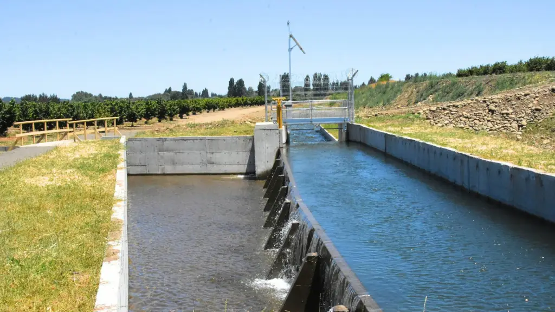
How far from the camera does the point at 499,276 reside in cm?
959

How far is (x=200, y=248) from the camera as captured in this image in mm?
14141

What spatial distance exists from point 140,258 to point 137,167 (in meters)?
14.0

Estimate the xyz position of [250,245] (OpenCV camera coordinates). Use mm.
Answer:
(-647, 2162, 14438)

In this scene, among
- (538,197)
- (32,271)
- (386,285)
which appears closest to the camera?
(32,271)

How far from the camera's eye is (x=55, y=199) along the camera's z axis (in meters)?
12.9

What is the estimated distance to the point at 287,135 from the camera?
32.1 metres

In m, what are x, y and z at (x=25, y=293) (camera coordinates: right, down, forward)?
(-2.91, 1.59, 6.92)

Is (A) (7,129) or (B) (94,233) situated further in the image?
(A) (7,129)

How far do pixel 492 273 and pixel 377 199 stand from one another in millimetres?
6648

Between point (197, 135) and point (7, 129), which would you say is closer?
point (197, 135)

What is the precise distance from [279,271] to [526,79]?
1302 inches

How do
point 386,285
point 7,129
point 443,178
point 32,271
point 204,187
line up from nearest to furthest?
point 32,271, point 386,285, point 443,178, point 204,187, point 7,129

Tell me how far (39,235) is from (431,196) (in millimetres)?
10576

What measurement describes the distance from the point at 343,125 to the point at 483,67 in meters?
28.2

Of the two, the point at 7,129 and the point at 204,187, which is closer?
the point at 204,187

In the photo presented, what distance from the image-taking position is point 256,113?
71.7m

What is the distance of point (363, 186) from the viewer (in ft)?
60.4

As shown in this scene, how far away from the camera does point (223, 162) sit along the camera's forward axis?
87.1 ft

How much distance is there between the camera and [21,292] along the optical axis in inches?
273

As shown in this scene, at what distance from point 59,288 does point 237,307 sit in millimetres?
3810

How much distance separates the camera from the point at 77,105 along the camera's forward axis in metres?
56.0

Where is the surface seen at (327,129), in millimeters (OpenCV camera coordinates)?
(3052, -1633, 36469)
